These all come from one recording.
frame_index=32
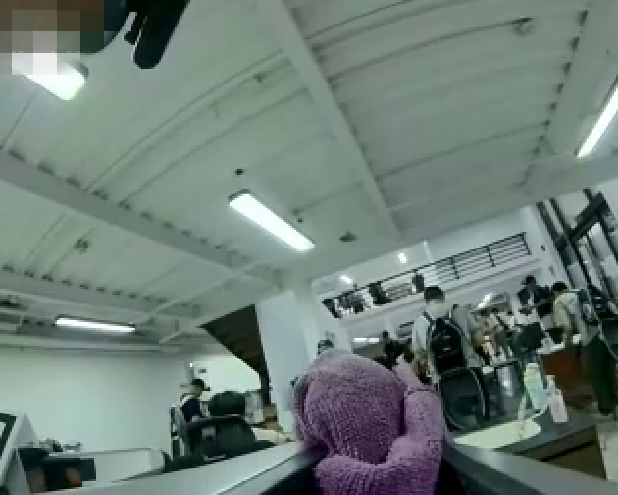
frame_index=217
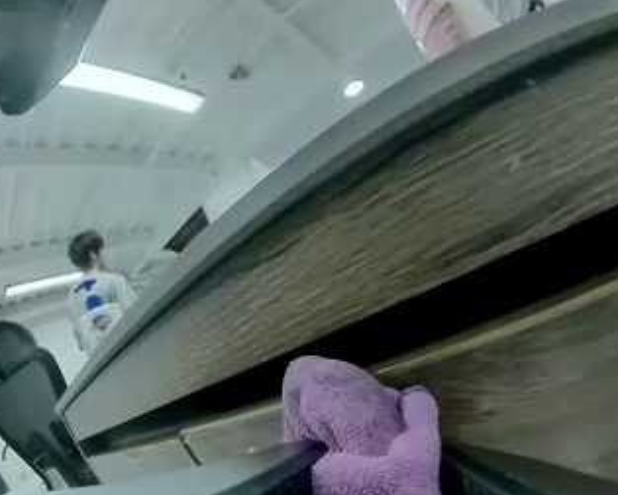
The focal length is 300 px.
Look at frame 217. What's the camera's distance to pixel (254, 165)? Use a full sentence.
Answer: The distance between the lens and pixel (254, 165) is 12 ft.
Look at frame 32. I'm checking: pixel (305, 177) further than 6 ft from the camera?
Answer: Yes
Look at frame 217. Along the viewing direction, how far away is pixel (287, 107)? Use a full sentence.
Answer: The image puts pixel (287, 107) at a depth of 11 ft.
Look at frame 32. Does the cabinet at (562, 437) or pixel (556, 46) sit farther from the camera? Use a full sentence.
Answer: Checking the cabinet at (562, 437) against pixel (556, 46), the farther from the camera turns out to be pixel (556, 46).
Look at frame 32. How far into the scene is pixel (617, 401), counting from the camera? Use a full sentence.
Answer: Seen from the camera, pixel (617, 401) lies at a depth of 5 ft.
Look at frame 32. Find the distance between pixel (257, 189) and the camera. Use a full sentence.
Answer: The camera is separated from pixel (257, 189) by 9 ft.
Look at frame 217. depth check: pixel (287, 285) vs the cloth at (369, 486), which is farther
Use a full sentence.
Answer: Of pixel (287, 285) and the cloth at (369, 486), the one sitting further away is pixel (287, 285).
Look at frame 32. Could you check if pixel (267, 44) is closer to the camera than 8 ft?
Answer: Yes
